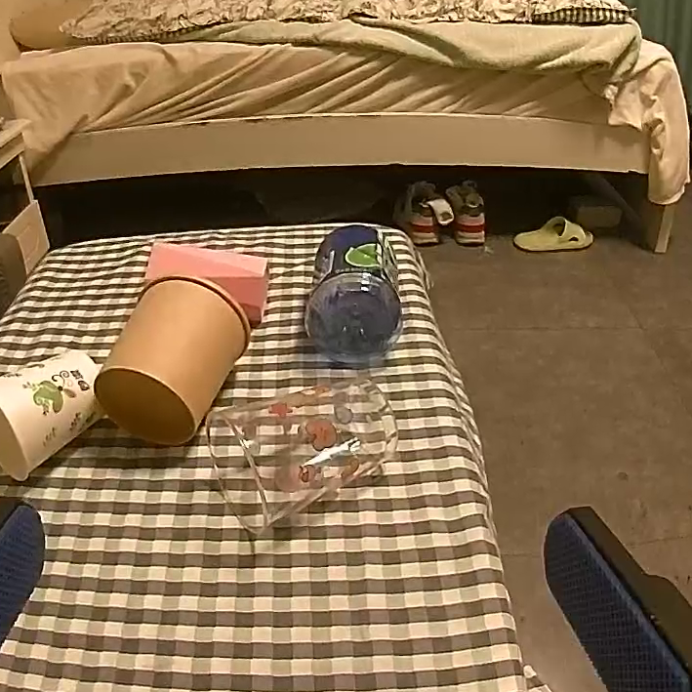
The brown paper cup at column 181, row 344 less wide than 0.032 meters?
No.

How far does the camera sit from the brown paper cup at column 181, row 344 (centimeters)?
37.3 centimeters.

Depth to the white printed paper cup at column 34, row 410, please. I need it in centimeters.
34.6 centimeters.

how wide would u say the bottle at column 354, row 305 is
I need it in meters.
0.065 meters.

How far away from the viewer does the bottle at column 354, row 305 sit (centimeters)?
43.0 centimeters.

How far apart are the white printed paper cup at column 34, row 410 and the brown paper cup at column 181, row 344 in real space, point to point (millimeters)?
102 millimeters.

